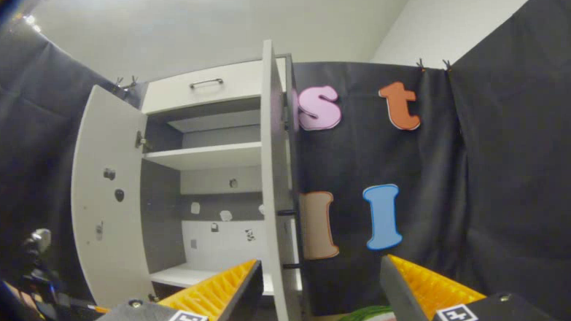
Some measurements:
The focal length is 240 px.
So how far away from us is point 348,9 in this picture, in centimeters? 185.7 centimeters.
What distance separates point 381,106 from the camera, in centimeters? 100.5 centimeters.
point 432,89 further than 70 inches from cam No.
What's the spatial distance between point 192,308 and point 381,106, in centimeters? 110.8 centimeters.
